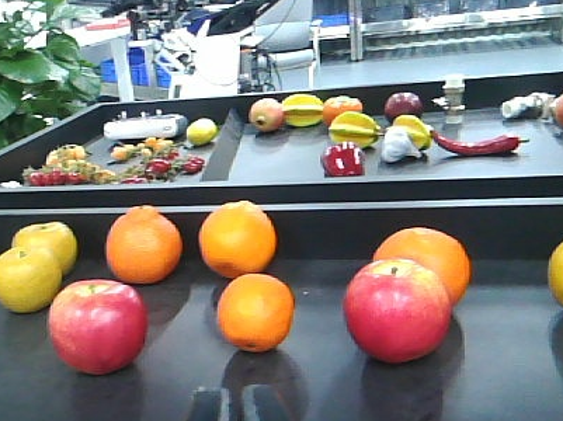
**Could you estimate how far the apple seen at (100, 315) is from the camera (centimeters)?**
Close to 64 centimeters.

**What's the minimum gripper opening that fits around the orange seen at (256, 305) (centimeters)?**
I'd put it at 7 centimeters.

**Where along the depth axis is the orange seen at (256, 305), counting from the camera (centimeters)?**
It's 65 centimeters away.

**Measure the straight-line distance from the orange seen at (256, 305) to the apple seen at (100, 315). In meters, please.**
My estimate is 0.14 meters.

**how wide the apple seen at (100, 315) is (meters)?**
I'd say 0.09 meters.

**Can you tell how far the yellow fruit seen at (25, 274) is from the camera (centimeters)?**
That's 81 centimeters.

